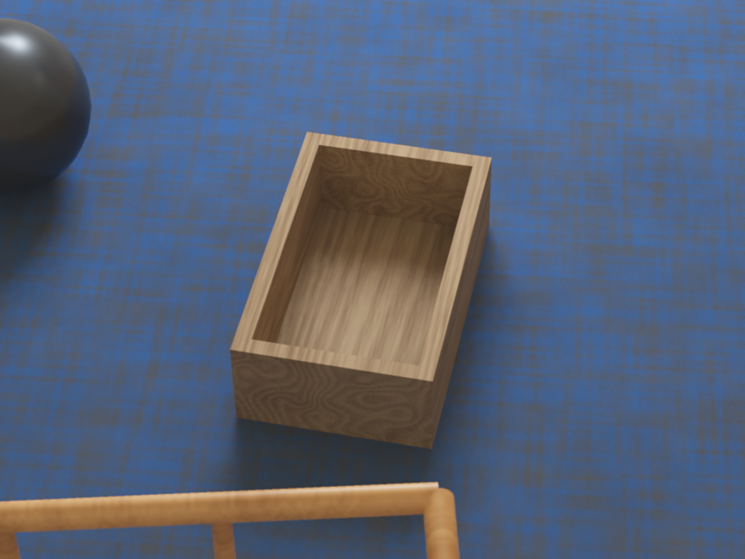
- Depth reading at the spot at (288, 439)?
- ~730 mm
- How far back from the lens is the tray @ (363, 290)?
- ~773 mm
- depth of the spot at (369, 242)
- ~790 mm
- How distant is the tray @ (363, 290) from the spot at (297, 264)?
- ~26 mm
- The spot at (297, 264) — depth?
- ~774 mm
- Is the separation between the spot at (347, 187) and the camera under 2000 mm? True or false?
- true
